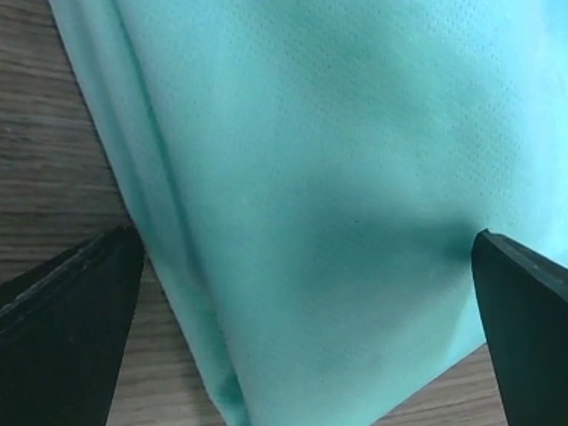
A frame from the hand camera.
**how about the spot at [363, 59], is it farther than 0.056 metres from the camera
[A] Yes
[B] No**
A

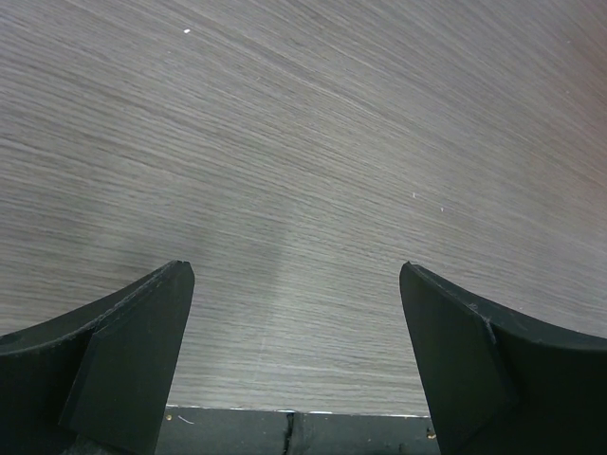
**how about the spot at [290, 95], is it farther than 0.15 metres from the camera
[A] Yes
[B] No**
A

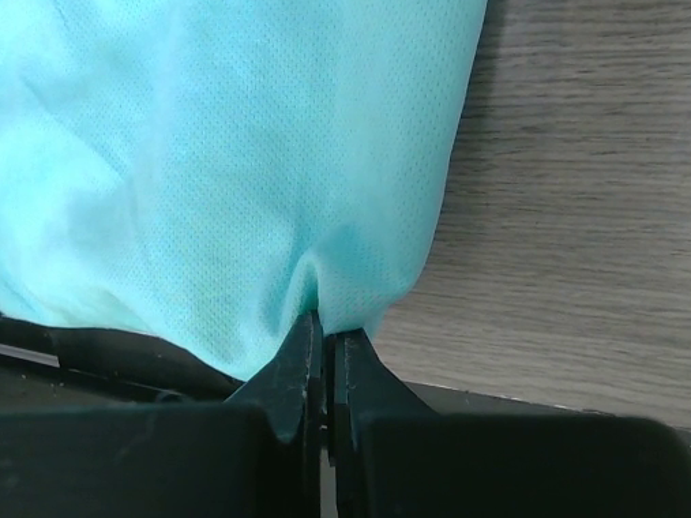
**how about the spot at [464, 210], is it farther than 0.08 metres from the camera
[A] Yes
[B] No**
A

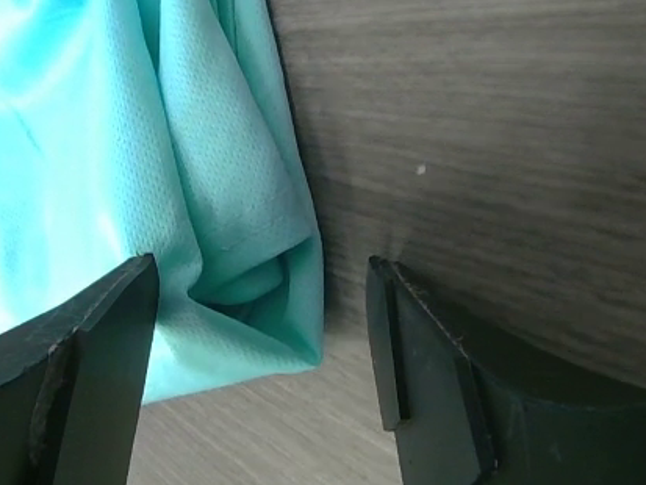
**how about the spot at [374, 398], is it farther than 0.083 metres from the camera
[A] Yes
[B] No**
A

